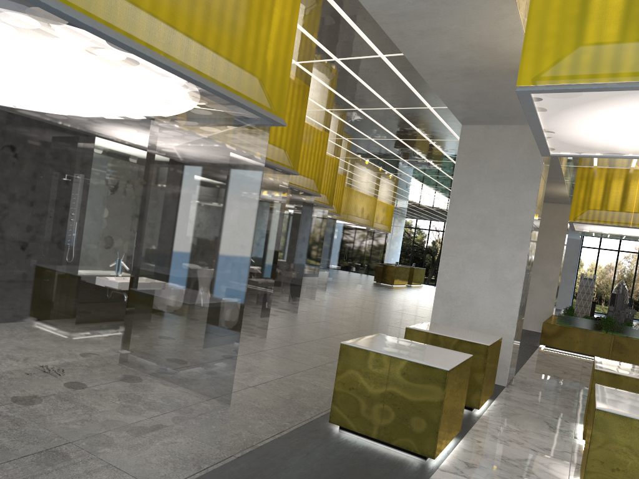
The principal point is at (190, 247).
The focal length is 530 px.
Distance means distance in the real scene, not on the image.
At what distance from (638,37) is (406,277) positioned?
40.1m

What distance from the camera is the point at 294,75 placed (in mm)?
11583

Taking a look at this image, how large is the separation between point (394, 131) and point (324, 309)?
7.01 metres

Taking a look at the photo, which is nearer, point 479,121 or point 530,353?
point 479,121

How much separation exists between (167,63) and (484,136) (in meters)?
9.01

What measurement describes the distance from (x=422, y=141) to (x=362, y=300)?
1023 centimetres

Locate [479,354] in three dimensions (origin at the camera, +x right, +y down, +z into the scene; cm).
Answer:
(461, 171, 850)

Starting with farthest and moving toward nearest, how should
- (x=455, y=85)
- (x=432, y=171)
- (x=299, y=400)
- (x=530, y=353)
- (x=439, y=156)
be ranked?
(x=432, y=171), (x=439, y=156), (x=530, y=353), (x=455, y=85), (x=299, y=400)

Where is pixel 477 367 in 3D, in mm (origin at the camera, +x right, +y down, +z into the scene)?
(4579, 1910, 8511)

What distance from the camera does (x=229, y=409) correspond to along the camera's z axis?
23.3 ft

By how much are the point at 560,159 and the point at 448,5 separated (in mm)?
10318

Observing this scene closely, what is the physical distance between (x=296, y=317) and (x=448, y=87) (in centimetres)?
887

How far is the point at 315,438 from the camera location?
6491 mm

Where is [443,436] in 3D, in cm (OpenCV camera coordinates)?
(302, 226, 636)

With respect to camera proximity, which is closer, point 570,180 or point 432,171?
point 570,180

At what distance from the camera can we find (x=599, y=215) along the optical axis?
16.4 meters

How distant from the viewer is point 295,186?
51.5 feet

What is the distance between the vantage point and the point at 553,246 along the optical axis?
21.9 metres

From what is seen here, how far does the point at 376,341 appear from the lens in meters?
7.24

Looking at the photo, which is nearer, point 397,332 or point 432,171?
point 397,332

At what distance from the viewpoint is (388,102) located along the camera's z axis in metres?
12.6

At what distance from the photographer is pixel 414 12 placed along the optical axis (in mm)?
6602

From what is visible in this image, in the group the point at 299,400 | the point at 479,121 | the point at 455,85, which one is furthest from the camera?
the point at 479,121
